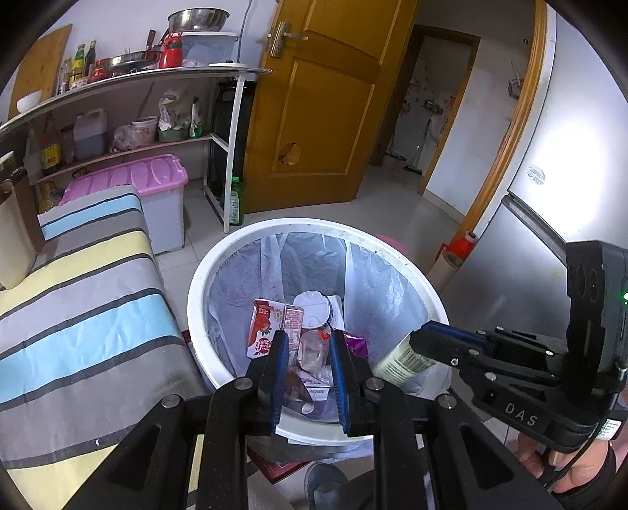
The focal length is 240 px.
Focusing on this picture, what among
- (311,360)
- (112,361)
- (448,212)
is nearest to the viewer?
(112,361)

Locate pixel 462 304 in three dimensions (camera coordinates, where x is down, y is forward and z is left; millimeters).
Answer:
(92, 622, -458)

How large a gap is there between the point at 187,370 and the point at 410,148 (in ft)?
11.849

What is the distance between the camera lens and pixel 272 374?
8.4 centimetres

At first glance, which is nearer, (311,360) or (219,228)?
(311,360)

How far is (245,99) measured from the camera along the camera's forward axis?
857mm

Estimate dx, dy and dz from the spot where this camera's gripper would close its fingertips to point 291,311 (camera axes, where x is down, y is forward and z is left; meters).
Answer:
(0.006, 0.135, 0.022)

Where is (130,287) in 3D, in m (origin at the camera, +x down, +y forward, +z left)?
(0.011, 0.166, 0.156)

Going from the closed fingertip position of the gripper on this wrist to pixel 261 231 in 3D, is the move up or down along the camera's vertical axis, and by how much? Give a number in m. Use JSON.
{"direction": "up", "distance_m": 0.082}

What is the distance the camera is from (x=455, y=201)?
2.021m

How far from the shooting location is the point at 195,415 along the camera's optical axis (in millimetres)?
66

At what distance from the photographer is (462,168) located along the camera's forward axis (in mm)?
1817

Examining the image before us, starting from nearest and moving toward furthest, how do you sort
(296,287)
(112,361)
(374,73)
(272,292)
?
(112,361) → (272,292) → (296,287) → (374,73)

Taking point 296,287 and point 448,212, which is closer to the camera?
point 296,287

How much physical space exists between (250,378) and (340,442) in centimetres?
8.3

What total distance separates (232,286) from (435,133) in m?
3.745

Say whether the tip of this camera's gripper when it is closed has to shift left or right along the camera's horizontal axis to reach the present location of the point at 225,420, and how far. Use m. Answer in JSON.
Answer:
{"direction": "left", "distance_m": 0.025}

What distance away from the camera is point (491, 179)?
81.0 cm

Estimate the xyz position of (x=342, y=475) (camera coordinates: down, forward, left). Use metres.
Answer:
(0.478, 0.422, -0.075)

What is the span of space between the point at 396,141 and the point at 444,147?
3.026 feet

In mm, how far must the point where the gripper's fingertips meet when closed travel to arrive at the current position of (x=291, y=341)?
142

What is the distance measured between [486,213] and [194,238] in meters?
1.370

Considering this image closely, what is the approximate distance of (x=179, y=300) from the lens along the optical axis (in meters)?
0.752

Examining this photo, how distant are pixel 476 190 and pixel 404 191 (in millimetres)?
745

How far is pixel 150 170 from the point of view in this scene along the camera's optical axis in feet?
2.361

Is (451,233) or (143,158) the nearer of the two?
(143,158)

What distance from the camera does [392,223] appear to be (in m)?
1.569
